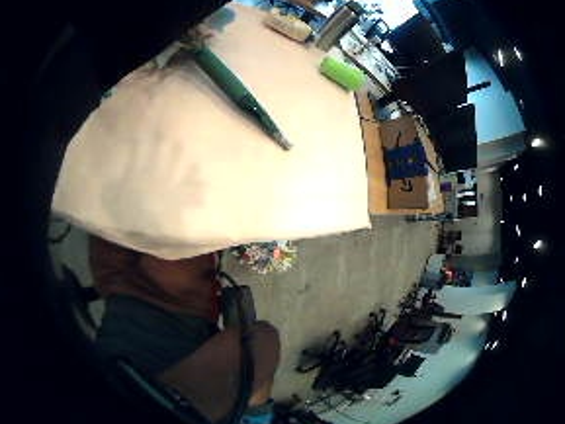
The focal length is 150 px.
### I want to know how far pixel (323, 108) is from the camera. (in millimeters) Just the number.
340

### Is pixel (309, 75) at less than 100 mm from the camera? (yes/no)
no

### Camera-to-pixel (217, 141) range in millimeters? Just the number.
226

### Please verify whether the lens is less than 520 mm from pixel (307, 170). (yes/no)
yes

